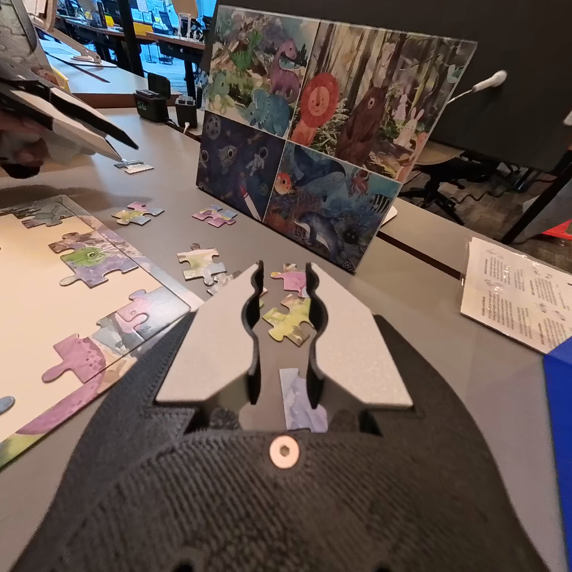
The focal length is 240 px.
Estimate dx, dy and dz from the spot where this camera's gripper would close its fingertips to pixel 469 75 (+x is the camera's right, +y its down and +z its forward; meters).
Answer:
(0.170, -0.181, 0.070)

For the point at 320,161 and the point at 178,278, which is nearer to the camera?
the point at 178,278

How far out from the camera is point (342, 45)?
0.791 ft

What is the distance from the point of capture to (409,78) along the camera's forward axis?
0.220m

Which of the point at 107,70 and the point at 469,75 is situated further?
the point at 107,70

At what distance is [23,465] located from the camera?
138mm

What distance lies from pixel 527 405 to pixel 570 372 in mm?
45

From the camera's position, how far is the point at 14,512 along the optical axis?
4.94 inches

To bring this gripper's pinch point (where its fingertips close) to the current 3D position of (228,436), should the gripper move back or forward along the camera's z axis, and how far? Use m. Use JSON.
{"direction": "back", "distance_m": 0.100}

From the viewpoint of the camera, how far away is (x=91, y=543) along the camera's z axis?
3.9cm

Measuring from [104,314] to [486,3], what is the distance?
1.408 feet

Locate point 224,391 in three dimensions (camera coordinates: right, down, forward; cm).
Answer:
(-1.7, 2.9, 6.6)

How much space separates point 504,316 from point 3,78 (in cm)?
60.3

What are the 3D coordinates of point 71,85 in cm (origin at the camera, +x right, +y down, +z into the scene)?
(-58.6, -54.8, 65.5)

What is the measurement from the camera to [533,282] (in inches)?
13.38

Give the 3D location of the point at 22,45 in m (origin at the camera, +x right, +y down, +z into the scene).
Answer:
(-0.407, -0.371, 0.370)

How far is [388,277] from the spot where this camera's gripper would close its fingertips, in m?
0.203

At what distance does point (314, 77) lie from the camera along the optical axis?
0.263m

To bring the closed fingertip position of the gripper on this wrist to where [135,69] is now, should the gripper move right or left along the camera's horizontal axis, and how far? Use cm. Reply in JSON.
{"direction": "left", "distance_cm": 80.9}

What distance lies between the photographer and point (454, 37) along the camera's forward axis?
221mm

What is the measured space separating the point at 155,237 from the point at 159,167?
220 millimetres

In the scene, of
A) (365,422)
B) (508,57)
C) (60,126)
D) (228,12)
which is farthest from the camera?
(228,12)

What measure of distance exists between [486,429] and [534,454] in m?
0.033

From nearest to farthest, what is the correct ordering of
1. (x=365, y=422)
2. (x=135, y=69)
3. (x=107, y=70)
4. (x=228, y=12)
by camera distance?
(x=365, y=422) → (x=228, y=12) → (x=107, y=70) → (x=135, y=69)

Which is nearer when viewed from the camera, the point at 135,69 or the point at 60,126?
the point at 60,126

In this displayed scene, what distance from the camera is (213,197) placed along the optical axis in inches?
15.32

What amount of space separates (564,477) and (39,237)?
515 mm
